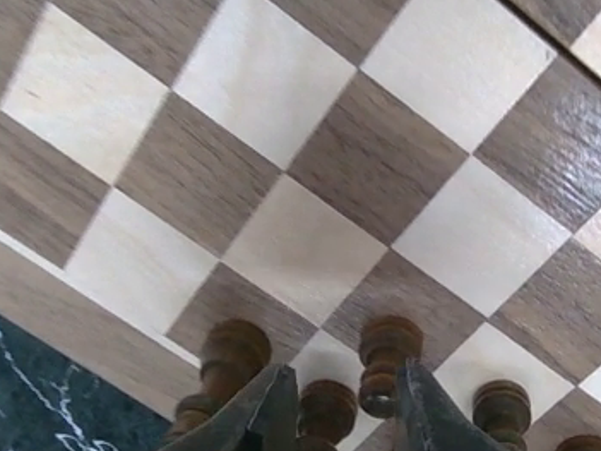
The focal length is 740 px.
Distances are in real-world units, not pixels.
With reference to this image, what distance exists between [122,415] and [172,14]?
0.464 feet

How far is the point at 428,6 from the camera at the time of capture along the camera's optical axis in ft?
0.50

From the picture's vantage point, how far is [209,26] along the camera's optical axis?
0.16 m

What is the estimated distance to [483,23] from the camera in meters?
0.15

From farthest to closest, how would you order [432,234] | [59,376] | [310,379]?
1. [59,376]
2. [310,379]
3. [432,234]

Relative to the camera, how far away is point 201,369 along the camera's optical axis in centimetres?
20.4

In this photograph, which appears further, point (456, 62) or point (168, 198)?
point (168, 198)

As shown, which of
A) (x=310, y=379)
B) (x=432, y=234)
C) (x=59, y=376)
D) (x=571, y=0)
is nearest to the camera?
(x=571, y=0)

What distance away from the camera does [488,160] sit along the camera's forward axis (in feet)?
0.53

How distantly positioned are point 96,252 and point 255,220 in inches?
1.71

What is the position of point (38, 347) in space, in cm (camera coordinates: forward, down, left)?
(24.4, 3.9, 8.3)

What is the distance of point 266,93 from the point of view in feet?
0.55

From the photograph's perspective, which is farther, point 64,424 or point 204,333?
point 64,424

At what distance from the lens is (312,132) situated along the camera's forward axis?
169 millimetres

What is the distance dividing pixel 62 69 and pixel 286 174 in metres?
0.06

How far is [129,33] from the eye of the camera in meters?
0.17

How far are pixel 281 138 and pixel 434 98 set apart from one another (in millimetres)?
35

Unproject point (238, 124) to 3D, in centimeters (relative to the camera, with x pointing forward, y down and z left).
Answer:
(17.2, -2.2, 1.3)

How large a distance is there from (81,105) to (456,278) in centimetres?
9.6

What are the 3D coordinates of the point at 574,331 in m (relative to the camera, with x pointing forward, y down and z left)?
(0.176, 0.026, -0.068)

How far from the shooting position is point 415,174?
0.17 meters

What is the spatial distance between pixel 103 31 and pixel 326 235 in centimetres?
6.6

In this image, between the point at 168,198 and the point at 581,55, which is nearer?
the point at 581,55
